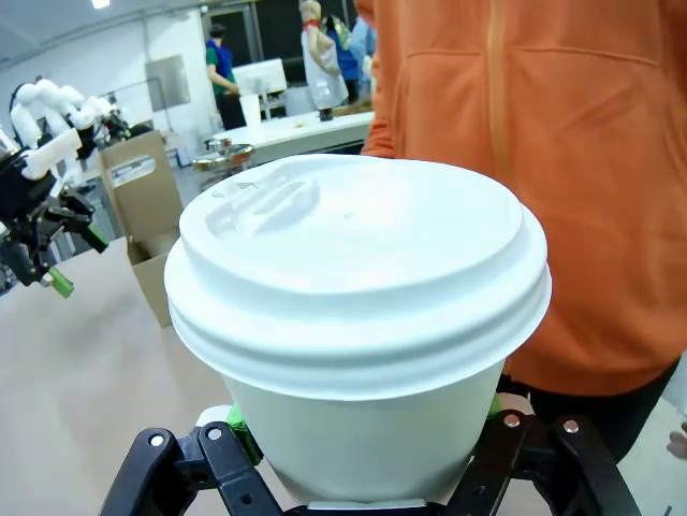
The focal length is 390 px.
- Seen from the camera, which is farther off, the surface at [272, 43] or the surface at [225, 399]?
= surface at [272, 43]
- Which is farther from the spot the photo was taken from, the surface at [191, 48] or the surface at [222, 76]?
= surface at [191, 48]
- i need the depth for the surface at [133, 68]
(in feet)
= 15.5
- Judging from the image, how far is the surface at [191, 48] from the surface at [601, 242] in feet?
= 21.0
